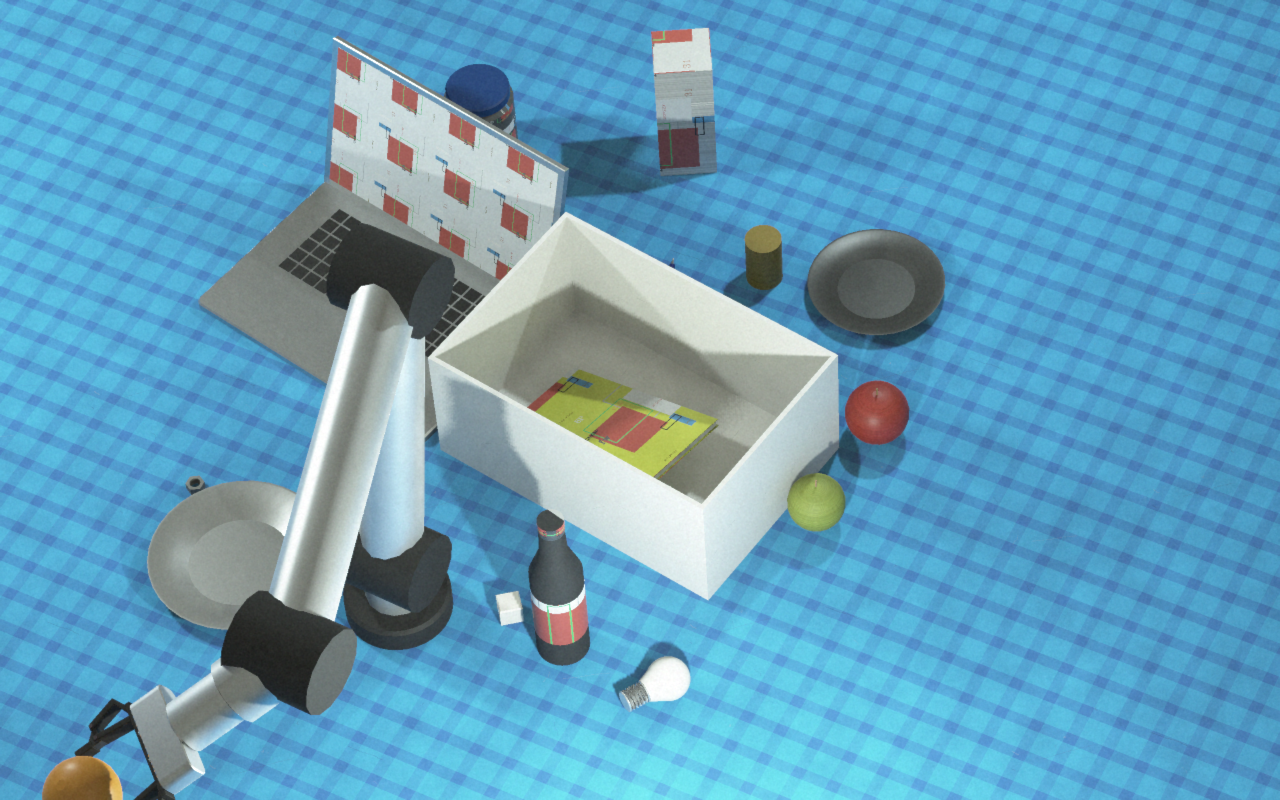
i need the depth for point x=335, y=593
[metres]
4.11 m
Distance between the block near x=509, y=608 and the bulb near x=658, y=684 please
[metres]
0.20 m
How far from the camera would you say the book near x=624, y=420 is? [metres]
4.77 m
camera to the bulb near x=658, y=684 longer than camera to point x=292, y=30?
no
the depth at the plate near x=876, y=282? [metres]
4.94 m
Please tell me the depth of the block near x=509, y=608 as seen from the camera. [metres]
4.64 m
